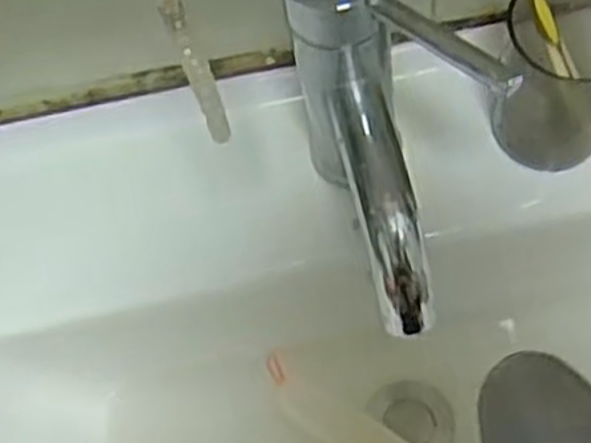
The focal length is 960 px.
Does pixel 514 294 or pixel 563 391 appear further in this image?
pixel 514 294

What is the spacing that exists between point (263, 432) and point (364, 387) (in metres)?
0.070

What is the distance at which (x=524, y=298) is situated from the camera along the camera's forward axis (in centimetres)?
64.6

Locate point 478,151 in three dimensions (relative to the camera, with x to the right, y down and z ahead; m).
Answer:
(0.122, -0.047, 0.635)

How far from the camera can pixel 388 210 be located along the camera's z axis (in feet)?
1.418

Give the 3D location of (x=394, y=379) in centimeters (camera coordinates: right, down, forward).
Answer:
(6.4, 10.2, 61.7)

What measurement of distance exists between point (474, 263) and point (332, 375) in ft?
0.408

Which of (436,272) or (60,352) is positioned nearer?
(60,352)

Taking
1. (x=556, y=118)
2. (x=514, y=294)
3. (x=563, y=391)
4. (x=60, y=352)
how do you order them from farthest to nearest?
(x=514, y=294), (x=60, y=352), (x=556, y=118), (x=563, y=391)

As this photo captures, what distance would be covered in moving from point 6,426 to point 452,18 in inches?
13.68

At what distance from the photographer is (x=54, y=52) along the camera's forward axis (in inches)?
22.07

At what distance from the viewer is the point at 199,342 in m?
0.618

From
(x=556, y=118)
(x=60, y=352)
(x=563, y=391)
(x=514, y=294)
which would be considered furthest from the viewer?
(x=514, y=294)

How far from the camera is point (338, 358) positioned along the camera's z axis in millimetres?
622

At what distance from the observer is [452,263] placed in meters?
0.650

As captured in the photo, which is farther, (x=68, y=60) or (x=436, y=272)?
(x=436, y=272)

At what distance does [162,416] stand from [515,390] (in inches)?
10.61

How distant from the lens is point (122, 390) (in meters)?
0.603

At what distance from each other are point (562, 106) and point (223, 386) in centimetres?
27.3

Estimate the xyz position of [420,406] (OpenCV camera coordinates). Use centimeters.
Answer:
(8.1, 11.9, 61.4)

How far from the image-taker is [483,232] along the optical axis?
0.647 metres

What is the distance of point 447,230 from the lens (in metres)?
0.647

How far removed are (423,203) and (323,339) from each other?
0.114 m
